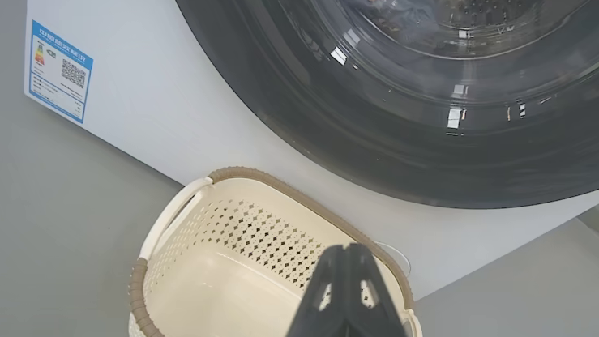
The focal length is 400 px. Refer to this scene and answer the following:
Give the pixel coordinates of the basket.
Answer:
(140,309)

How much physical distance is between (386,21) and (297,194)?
0.208 m

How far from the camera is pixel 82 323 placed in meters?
0.401

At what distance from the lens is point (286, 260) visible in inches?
20.53

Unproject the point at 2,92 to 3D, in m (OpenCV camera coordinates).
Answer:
(-0.344, -0.088, 0.505)

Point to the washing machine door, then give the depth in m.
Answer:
[292, 129], 0.363 m

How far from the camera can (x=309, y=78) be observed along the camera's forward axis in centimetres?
33.8

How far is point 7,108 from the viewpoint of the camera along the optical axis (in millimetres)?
499

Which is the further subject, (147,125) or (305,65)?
(147,125)

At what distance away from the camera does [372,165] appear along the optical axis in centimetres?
36.0

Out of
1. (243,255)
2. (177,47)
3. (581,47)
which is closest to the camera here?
(581,47)

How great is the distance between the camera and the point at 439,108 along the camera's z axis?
0.340 meters

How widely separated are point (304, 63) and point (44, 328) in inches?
13.28

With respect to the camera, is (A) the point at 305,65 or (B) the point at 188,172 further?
(B) the point at 188,172

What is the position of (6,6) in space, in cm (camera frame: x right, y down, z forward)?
(-38.2, -21.3, 56.7)

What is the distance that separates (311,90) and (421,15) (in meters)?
0.151

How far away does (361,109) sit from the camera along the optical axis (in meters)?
0.343

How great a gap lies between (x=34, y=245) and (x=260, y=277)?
247mm

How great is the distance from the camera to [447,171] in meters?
0.341
